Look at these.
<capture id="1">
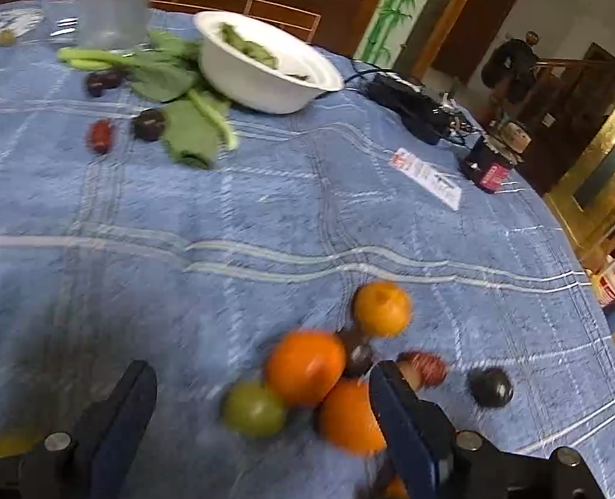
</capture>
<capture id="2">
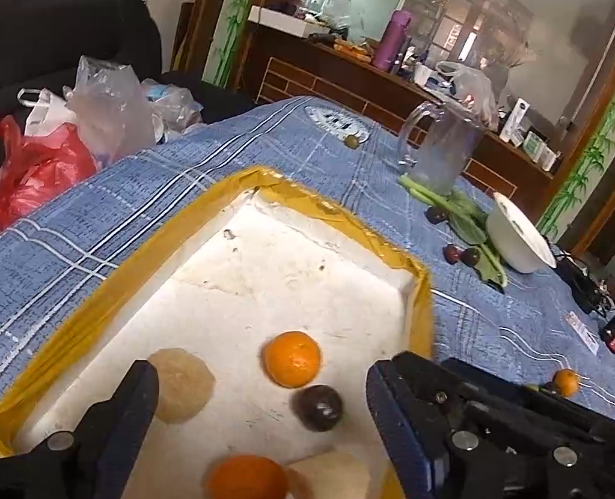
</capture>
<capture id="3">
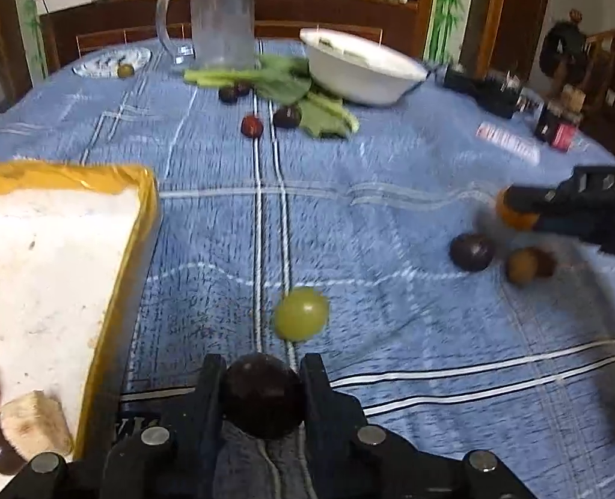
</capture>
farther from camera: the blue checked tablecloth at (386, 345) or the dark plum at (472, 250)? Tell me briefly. Probably the dark plum.
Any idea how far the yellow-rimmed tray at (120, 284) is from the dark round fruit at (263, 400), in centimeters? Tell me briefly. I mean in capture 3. About 7.8 cm, straight-line.
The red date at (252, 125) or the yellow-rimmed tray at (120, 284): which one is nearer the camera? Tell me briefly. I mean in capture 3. The yellow-rimmed tray is in front.
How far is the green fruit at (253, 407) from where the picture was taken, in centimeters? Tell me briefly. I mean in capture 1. I'd say 14.0 cm.
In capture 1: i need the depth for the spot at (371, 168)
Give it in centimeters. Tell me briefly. The camera is 33.3 cm from the spot at (371, 168).
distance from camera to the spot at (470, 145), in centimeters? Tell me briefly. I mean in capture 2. Depth: 51.9 cm.
